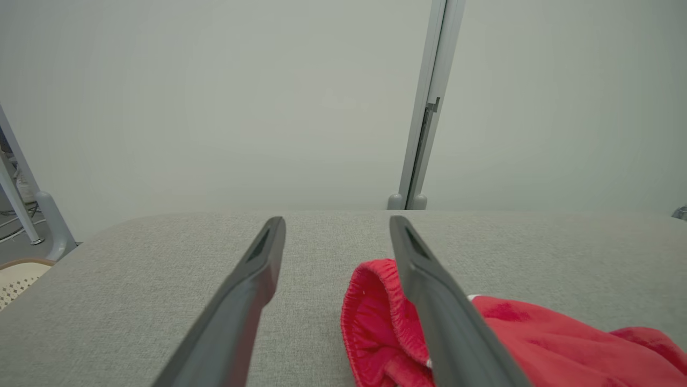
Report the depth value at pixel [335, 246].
32.8 cm
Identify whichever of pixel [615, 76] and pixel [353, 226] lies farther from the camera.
pixel [615, 76]
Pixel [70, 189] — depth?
67.5 cm
